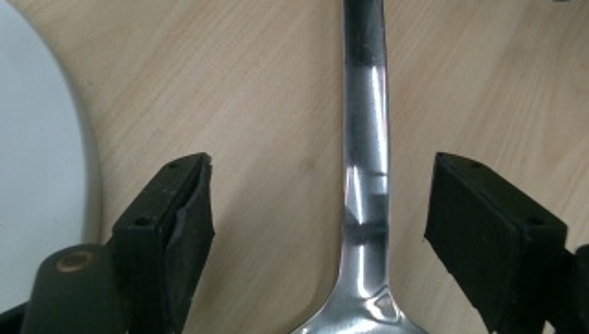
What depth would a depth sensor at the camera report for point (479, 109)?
about 167 mm
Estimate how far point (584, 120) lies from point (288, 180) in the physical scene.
about 133 mm
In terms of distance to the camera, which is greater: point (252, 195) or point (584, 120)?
point (584, 120)
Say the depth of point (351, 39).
about 157 mm
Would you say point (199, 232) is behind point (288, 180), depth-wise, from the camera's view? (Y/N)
N
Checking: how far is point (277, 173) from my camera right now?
about 146 mm
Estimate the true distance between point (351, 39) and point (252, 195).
about 73 mm
